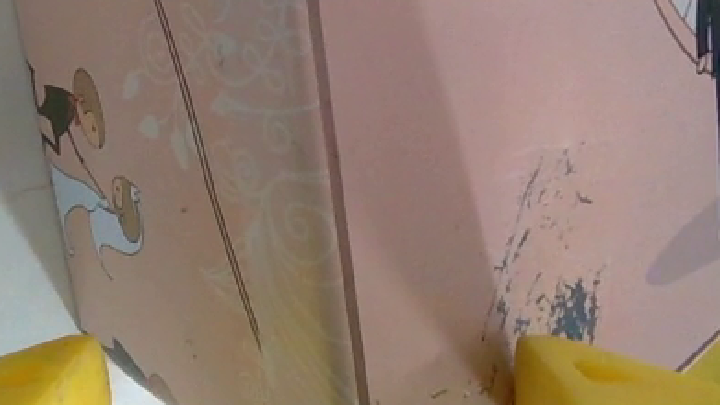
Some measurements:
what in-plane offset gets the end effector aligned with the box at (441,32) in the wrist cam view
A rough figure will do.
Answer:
1 cm right and 4 cm up.
